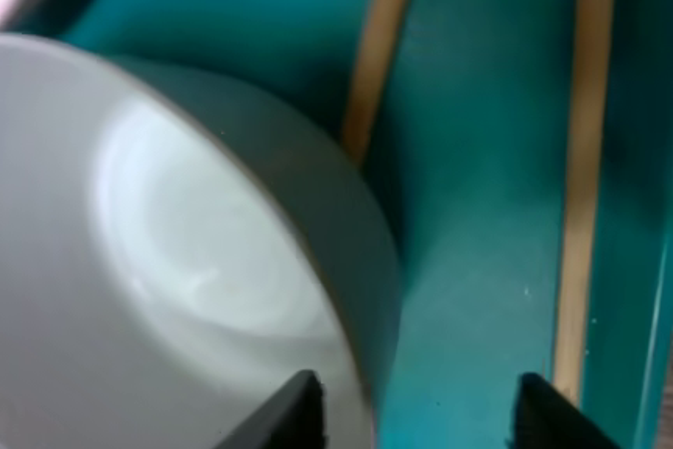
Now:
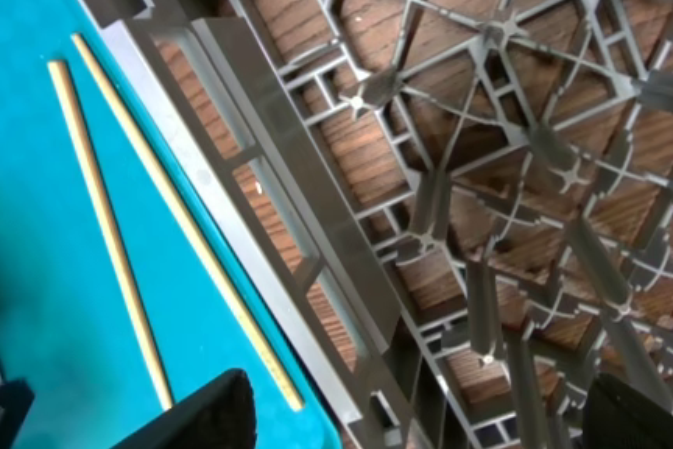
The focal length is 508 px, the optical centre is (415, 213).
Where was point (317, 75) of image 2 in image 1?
out of view
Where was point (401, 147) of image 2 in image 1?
out of view
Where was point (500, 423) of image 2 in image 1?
out of view
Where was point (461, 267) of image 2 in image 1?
out of view
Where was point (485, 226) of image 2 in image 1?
out of view
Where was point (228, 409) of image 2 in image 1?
on the gripper
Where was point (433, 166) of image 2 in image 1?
out of view
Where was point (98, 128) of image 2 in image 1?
out of view
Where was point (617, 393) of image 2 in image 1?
on the gripper
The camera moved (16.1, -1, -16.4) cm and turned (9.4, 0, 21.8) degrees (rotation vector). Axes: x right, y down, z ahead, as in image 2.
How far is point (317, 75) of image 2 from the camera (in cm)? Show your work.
In image 1: out of view, so can't triangulate
Depth ≈ 23.5 cm
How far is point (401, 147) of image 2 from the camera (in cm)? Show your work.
In image 1: out of view, so can't triangulate
Depth ≈ 25.1 cm
